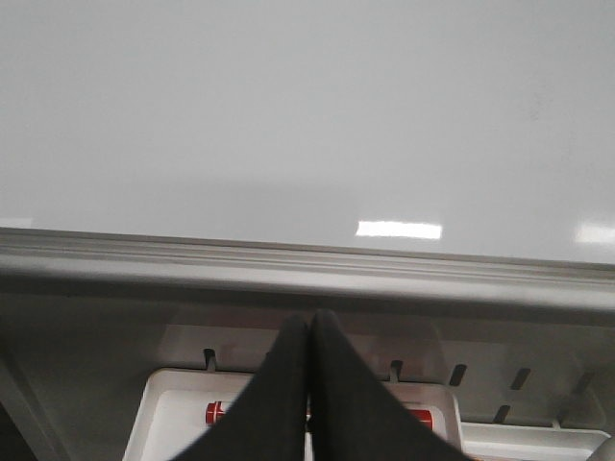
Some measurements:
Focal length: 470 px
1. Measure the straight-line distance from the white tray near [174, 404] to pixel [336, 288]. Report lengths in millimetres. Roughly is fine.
166
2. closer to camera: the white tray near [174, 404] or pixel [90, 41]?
pixel [90, 41]
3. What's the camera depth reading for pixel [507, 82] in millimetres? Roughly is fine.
198
